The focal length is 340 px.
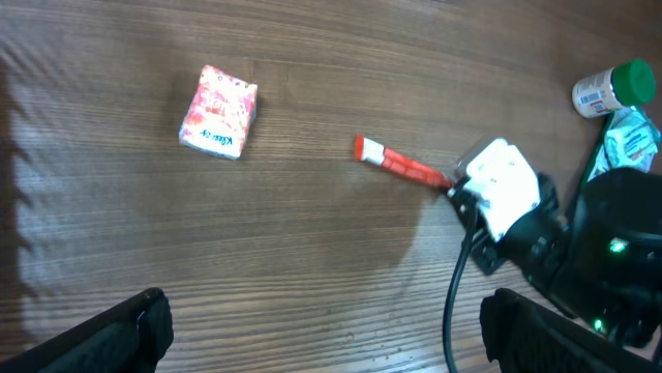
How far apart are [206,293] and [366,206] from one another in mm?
188

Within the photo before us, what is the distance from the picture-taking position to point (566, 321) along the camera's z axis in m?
0.07

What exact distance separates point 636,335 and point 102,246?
16.29 inches

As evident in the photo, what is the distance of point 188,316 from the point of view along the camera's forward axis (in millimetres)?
300

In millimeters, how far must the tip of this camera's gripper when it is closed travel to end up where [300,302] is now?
261

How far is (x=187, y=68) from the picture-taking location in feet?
1.07

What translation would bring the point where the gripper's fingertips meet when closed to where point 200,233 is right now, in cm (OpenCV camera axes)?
(-12.1, 0.9, 21.6)

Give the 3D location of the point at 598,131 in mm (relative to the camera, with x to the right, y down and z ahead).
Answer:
(465, -98, 578)

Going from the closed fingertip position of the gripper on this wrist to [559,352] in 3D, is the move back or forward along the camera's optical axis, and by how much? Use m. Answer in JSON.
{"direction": "back", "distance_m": 0.027}

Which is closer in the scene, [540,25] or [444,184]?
[444,184]

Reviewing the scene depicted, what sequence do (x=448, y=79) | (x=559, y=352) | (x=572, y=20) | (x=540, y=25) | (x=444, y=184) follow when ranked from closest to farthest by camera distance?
(x=559, y=352) → (x=444, y=184) → (x=448, y=79) → (x=540, y=25) → (x=572, y=20)

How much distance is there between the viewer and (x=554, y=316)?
7.3 cm

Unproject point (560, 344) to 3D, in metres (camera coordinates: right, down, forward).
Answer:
(0.047, 0.032, 0.067)

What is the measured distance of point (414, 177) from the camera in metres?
0.40

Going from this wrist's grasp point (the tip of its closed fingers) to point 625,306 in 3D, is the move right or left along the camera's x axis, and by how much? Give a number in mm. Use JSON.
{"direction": "right", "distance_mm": 200}

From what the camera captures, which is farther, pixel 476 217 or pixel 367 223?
pixel 367 223

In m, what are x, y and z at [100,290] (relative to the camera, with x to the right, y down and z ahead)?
(-0.192, 0.086, 0.277)

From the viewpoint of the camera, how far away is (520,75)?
516 mm

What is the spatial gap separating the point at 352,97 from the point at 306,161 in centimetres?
9.7

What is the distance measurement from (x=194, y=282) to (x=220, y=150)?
12.2 centimetres

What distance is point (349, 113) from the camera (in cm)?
38.8

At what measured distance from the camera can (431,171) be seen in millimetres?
413

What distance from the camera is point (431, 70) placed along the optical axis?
0.45 m

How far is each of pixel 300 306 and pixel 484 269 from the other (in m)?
0.19

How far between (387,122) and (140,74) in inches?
10.46

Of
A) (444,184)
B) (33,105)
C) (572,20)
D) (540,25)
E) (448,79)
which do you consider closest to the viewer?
(33,105)
